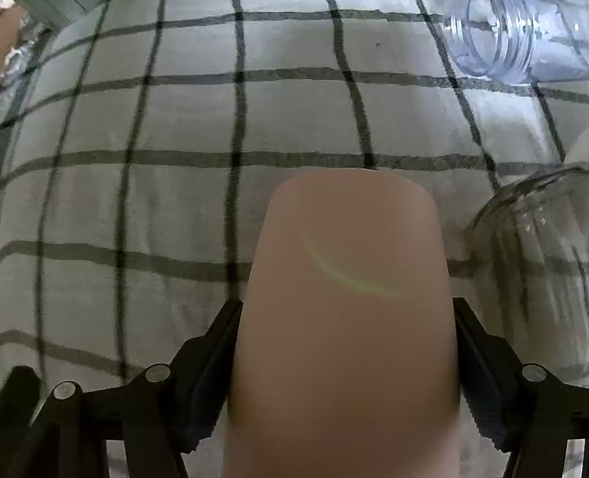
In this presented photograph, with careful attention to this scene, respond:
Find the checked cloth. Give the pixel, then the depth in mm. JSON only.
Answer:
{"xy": [170, 109], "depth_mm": 172}

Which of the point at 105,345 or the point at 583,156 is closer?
the point at 583,156

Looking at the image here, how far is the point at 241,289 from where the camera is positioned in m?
0.145

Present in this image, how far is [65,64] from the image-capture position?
19.8cm

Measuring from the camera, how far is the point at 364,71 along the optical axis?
0.164 m

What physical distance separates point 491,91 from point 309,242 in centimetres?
14.4

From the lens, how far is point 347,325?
79 mm

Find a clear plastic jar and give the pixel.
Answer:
[548,23]

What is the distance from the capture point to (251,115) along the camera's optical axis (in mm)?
164

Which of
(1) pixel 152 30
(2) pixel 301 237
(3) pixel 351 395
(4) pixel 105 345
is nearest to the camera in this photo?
(3) pixel 351 395

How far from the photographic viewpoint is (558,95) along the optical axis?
0.490ft

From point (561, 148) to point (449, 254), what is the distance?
0.310 ft

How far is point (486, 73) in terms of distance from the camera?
14.7 centimetres

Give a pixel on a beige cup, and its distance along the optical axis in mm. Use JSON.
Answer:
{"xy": [345, 333], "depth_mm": 78}

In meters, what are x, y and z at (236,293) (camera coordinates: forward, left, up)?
(0.145, 0.025, -0.023)

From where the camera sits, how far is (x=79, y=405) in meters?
0.066

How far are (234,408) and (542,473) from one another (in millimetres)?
75

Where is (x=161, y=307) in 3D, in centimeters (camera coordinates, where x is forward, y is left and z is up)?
(14.8, 6.1, -3.1)

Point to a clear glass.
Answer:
(564, 255)

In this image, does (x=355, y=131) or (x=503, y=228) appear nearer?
(x=503, y=228)

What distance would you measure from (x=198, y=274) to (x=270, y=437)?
0.089 metres
